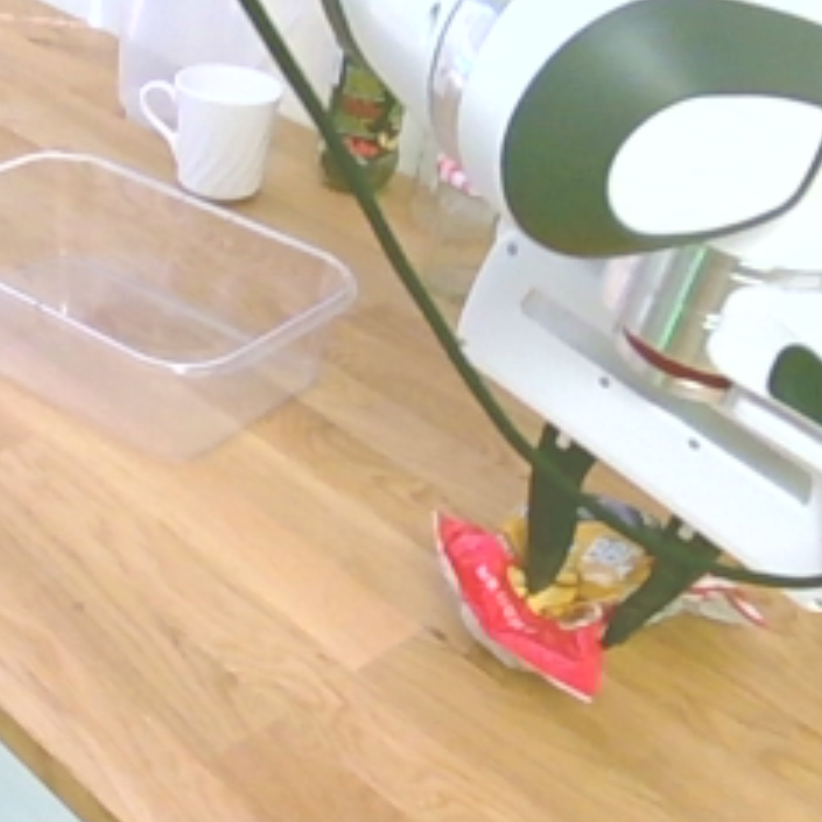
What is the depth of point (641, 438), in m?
0.54
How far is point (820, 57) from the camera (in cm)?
38.1
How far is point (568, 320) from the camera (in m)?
0.55
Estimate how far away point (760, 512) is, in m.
0.51
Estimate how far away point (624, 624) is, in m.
0.60
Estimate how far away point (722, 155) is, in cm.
38.9
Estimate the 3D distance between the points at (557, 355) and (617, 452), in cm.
4.7
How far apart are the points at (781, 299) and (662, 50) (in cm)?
12.8
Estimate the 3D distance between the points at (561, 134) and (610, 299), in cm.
13.8
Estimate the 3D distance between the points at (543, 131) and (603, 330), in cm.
17.5
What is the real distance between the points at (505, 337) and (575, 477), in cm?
6.8
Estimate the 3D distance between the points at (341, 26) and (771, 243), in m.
0.17
